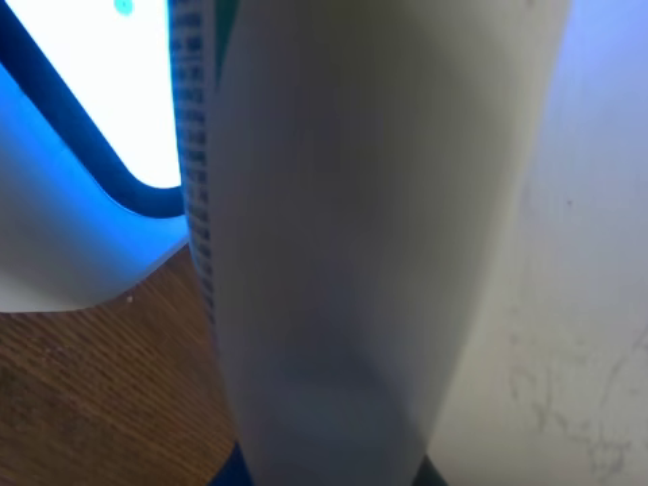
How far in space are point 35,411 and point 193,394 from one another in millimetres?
72

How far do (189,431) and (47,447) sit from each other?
66 mm

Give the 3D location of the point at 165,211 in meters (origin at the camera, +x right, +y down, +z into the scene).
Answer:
(-0.040, -0.008, 0.112)

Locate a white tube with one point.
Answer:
(357,243)

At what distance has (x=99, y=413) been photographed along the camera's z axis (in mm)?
161

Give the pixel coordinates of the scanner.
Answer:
(33,149)

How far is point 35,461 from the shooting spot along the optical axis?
0.467 feet

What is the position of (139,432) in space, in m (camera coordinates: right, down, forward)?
(-0.075, 0.077, 0.177)

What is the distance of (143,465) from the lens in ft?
0.59

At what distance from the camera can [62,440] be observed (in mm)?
150

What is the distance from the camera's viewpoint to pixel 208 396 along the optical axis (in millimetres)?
212

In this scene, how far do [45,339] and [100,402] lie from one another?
34 mm

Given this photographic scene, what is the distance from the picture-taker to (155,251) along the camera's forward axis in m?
0.12

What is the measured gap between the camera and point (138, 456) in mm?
177

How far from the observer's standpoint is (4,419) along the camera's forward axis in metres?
0.13
